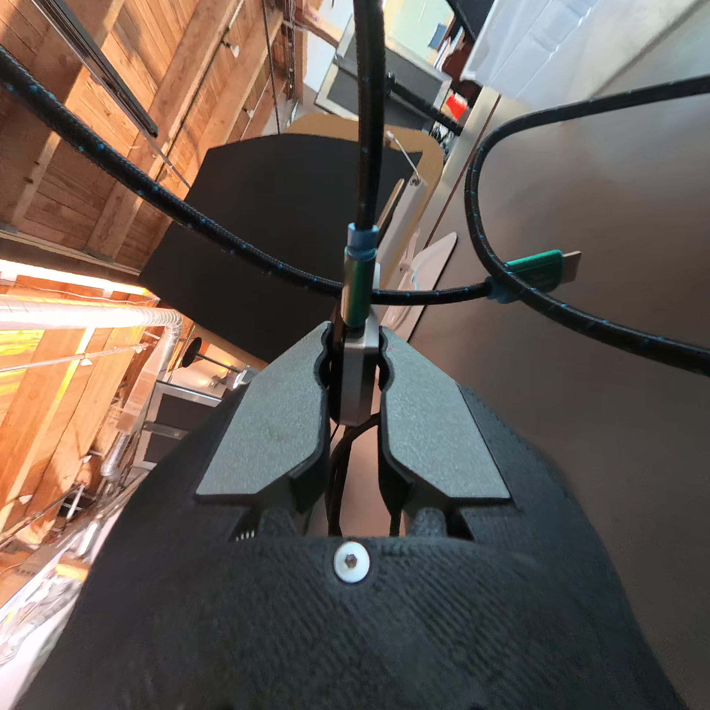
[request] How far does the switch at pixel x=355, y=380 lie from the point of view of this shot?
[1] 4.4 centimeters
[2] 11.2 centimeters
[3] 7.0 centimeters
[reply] [2] 11.2 centimeters
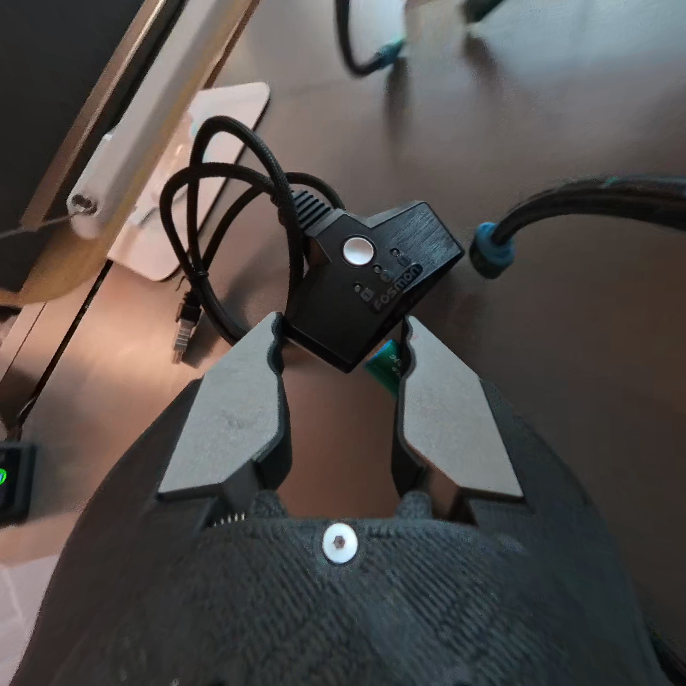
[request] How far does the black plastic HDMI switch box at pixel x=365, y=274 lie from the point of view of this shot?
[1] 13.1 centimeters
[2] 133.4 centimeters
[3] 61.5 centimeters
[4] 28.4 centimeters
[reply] [1] 13.1 centimeters
